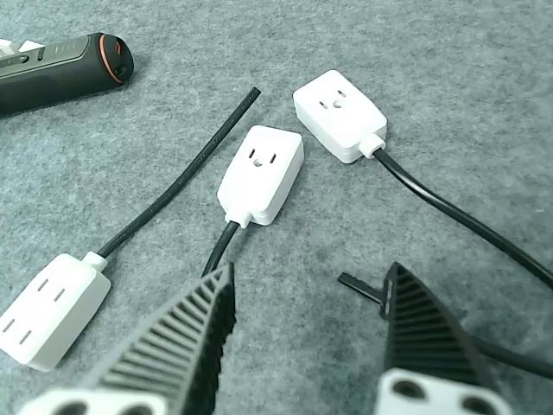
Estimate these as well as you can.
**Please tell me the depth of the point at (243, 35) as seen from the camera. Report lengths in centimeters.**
27.8 centimeters

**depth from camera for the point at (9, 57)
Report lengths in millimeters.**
261 millimeters

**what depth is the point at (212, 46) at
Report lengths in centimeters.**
28.0 centimeters

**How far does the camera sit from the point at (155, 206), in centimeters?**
21.5 centimeters

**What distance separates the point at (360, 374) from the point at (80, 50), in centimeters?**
24.9 centimeters

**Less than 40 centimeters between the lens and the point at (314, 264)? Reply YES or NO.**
YES

